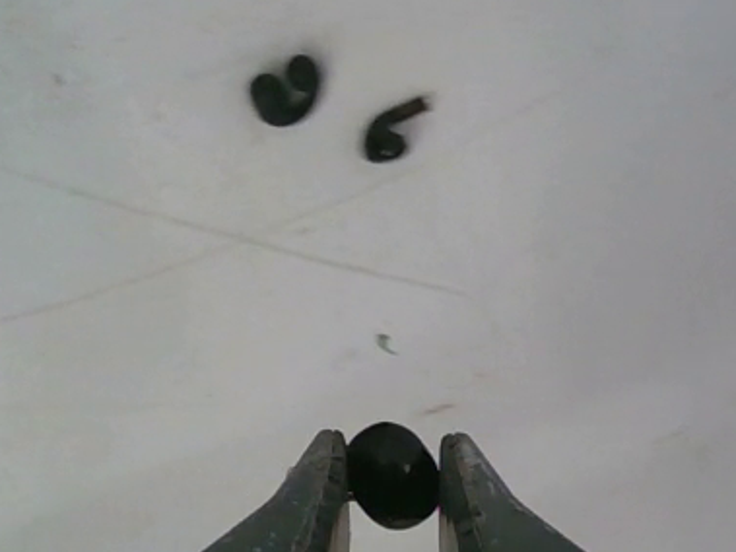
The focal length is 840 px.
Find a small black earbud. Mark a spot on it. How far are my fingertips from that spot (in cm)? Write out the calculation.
Where the fingertips would meet: at (393, 442), depth ≈ 14.9 cm
Small black earbud: at (284, 98), depth ≈ 28.9 cm
Ahead = object depth − fingertip depth = 28.9 − 14.9 = 14.0 cm
Right of the fingertips ≈ -3.8 cm
Down from the fingertips ≈ -10.2 cm
Straight-line distance = √(ahead² + right² + down²) = √(14.0² + (-3.8)² + (-10.2)²) = 17.7 cm
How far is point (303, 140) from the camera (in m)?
0.304
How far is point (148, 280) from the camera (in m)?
0.310
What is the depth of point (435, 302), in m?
0.357
